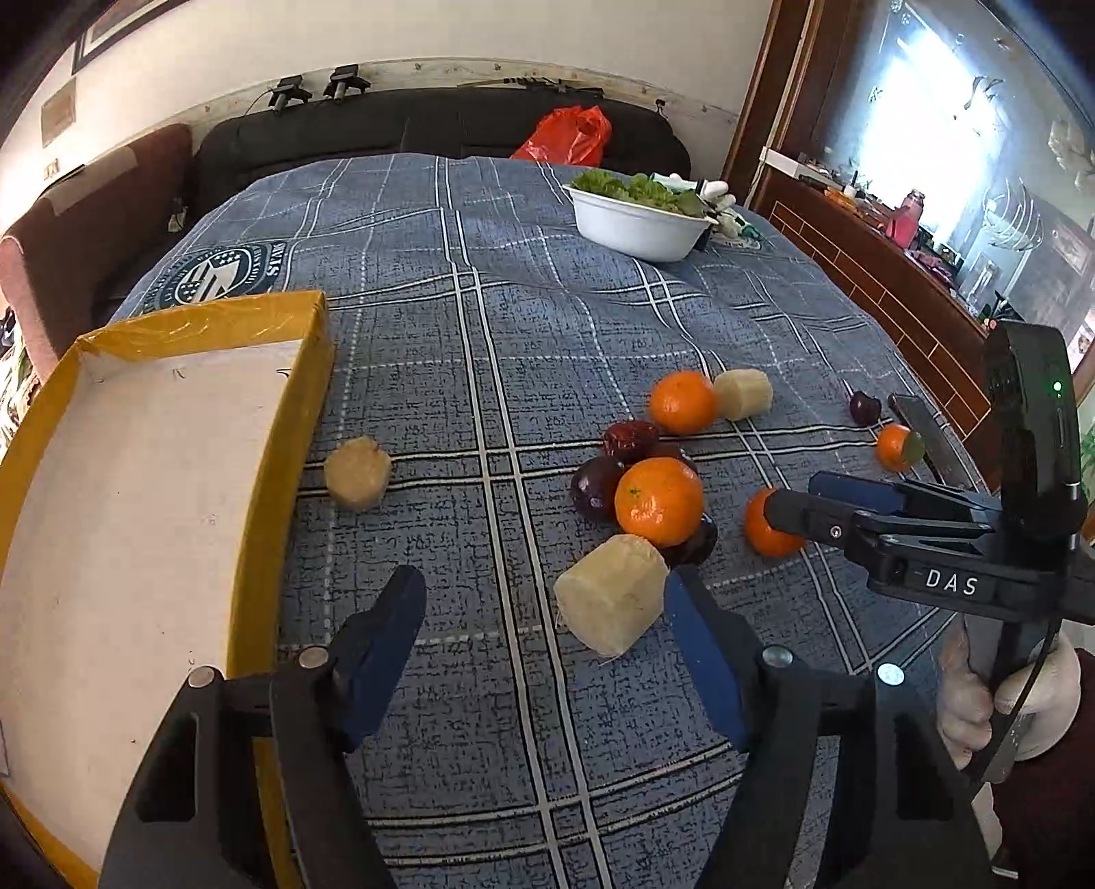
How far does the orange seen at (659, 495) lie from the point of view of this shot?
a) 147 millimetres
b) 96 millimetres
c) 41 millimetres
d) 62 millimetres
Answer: a
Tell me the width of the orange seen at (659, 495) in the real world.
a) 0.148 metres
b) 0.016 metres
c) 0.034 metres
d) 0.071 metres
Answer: c
